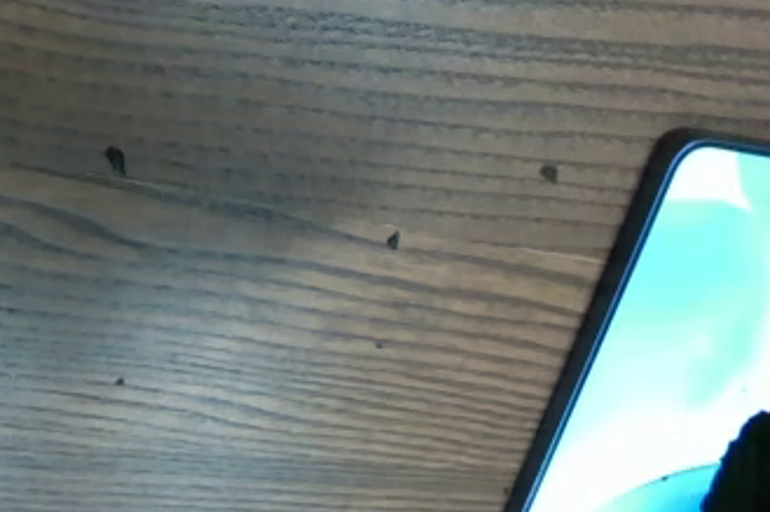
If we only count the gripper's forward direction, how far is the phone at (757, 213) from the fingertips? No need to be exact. ~11 centimetres
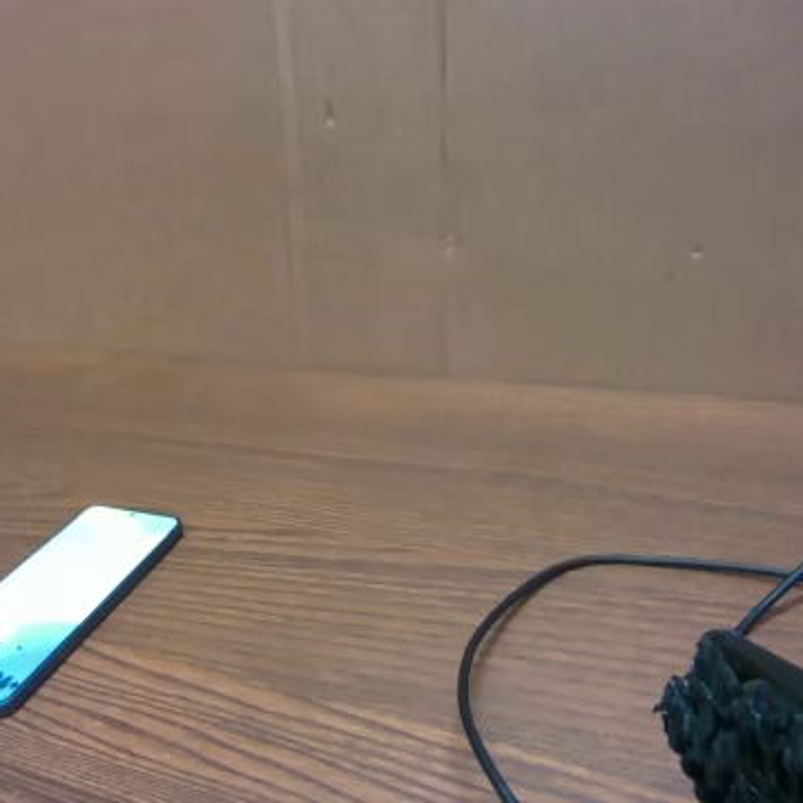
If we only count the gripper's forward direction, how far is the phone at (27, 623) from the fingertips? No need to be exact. ~22 centimetres
